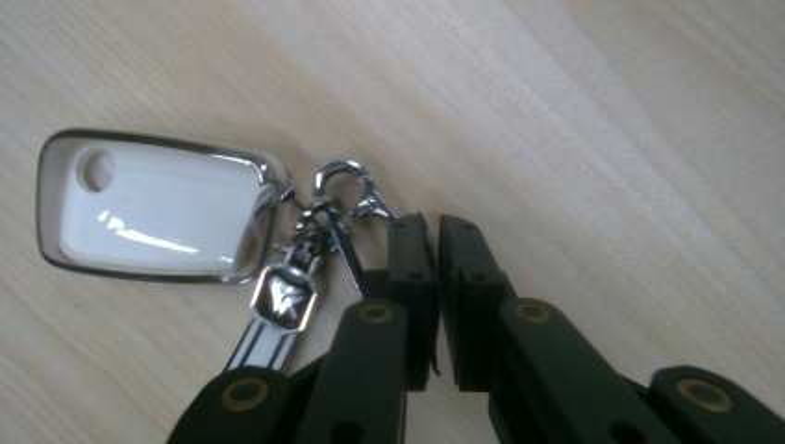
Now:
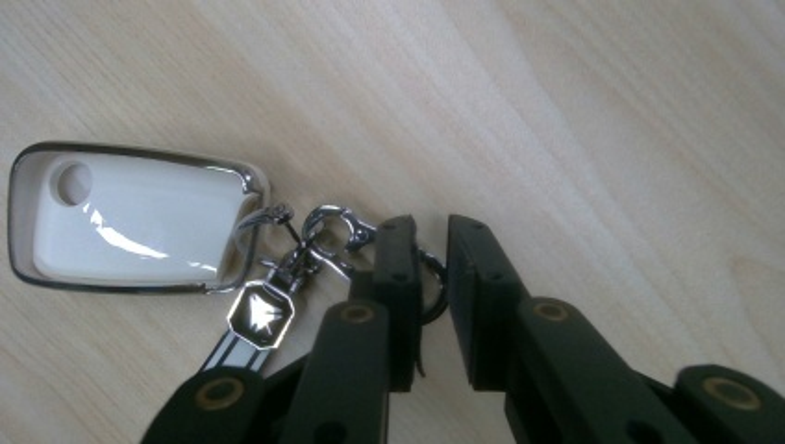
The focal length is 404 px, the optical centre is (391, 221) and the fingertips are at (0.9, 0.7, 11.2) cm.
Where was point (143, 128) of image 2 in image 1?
[168, 112]
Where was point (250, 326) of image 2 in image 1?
[273, 311]
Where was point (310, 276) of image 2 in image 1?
[328, 254]
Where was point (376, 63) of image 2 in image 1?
[396, 18]
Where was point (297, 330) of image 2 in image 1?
[321, 310]
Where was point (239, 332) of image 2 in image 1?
[265, 316]
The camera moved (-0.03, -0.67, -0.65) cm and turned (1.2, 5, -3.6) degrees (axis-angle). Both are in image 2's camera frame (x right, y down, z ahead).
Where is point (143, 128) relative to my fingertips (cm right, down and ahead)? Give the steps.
In image 1: (168, 112)
Lens distortion: small
With the camera's turn undone = (168, 112) rotated by (-1.2, -5, 3.6) degrees = (129, 100)
Shift in y = 100 - 128 = -28 px
Pixels from centre = 100 - 221 = -121 px
Depth = (focal length × move down - pixels from centre × move ahead) / shift = (404 × (-0.67) - (-121) × (-0.65)) / (-28) = (-270.68 - 78.65) / (-28) = -349.33 / (-28) = 12.5 cm
Right of the camera = (x - centre x) × depth / focal length = (143 - 391) × 12.5 / 404 = -7.7 cm
Down from the camera = (y - centre y) × depth / focal length = (128 - 221) × 12.5 / 404 = -2.9 cm
From the fingertips = (right, down, depth) - fingertips = (-7.7, -2.9, 12.5) - (0.9, 0.7, 11.2) = (-8.6, -3.6, 1.3) cm
Between the fingers? no
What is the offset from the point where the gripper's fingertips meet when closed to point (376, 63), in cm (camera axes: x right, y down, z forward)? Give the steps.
In image 1: (396, 18)
Lens distortion: small
With the camera's turn undone = (396, 18) rotated by (-1.2, -5, 3.6) degrees = (373, 28)
Shift in y = 28 - 63 = -35 px
Pixels from centre = 28 - 221 = -193 px
Depth = (focal length × move down - pixels from centre × move ahead) / shift = (404 × (-0.67) - (-193) × (-0.65)) / (-35) = (-270.68 - 125.45) / (-35) = -396.13 / (-35) = 11.3 cm
Right of the camera = (x - centre x) × depth / focal length = (376 - 391) × 11.3 / 404 = -0.4 cm
Down from the camera = (y - centre y) × depth / focal length = (63 - 221) × 11.3 / 404 = -4.4 cm
From the fingertips = (right, down, depth) - fingertips = (-0.4, -4.4, 11.3) - (0.9, 0.7, 11.2) = (-1.3, -5.1, 0.1) cm
Between the fingers? no
